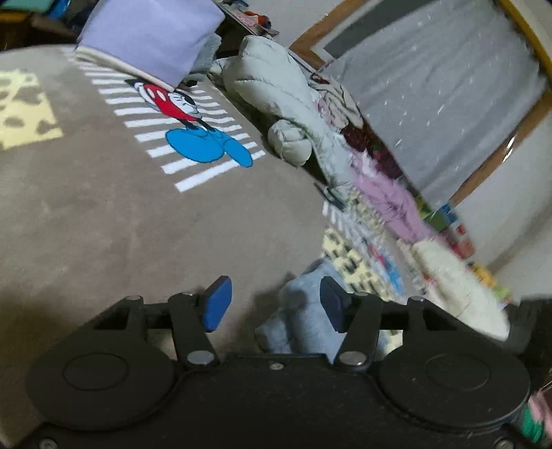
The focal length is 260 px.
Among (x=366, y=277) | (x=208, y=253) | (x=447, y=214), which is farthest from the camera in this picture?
(x=447, y=214)

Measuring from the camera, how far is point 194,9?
288 millimetres

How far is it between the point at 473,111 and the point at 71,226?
73.56 inches

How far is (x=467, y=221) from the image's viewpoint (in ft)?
4.853

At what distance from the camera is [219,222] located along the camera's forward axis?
24.0 cm

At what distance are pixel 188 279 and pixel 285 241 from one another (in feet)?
0.538

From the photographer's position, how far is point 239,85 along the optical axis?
514 millimetres

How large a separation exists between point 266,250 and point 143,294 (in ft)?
0.499

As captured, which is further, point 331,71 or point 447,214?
point 447,214

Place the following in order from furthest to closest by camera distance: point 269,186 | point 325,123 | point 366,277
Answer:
point 325,123, point 366,277, point 269,186

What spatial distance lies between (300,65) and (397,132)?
71.9cm

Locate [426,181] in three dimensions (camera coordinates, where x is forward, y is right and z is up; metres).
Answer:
(1.402, 0.934, 0.257)

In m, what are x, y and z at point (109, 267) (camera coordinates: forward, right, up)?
(0.126, -0.099, -0.026)

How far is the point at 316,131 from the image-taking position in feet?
1.789

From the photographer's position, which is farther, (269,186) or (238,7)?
(238,7)

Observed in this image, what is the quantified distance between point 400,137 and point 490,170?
76.9 centimetres

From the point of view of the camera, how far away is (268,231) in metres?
0.300

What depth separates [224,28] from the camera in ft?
3.991

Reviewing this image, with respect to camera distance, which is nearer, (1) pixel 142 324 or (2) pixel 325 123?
(1) pixel 142 324

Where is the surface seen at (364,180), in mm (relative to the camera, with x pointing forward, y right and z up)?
(1127, 404, 191)

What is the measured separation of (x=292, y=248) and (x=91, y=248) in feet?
0.767

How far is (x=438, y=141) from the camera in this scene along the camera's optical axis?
1305 mm

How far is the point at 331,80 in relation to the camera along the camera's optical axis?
1.222m
